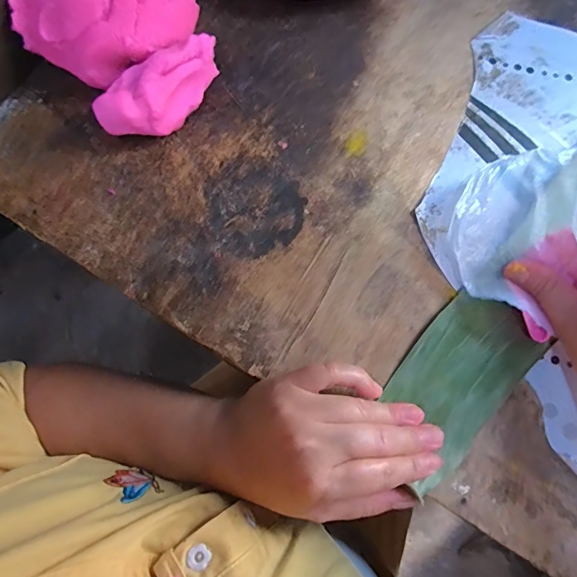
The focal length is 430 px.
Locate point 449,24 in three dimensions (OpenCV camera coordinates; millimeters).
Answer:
(124, -204, 334)

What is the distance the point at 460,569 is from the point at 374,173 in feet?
3.032

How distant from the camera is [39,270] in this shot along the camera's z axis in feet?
3.381

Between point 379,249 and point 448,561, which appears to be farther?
point 448,561

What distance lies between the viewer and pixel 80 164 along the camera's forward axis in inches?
11.87

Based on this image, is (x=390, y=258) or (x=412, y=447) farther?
(x=390, y=258)

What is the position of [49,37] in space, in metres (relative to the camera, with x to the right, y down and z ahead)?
(-0.154, -0.162, 0.279)

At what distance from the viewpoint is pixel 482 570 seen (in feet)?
2.814

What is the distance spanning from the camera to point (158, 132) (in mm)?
291

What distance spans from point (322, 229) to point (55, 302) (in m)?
0.938

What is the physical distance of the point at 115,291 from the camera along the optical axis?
102.0 cm

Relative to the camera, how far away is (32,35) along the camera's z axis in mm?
281

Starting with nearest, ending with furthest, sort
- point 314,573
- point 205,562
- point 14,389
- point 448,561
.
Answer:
point 205,562 < point 314,573 < point 14,389 < point 448,561

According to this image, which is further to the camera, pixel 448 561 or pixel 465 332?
pixel 448 561

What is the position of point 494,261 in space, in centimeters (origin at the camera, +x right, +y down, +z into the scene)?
(13.4, -1.7, 28.2)

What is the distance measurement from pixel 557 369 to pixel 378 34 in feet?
0.896

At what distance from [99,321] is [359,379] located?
2.993 ft

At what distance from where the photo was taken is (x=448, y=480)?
254 millimetres

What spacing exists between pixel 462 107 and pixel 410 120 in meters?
0.039

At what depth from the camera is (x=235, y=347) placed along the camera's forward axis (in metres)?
0.271

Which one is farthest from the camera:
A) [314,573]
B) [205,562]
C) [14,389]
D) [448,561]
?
[448,561]

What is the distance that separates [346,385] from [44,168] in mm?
250

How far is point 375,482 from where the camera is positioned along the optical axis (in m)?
0.226
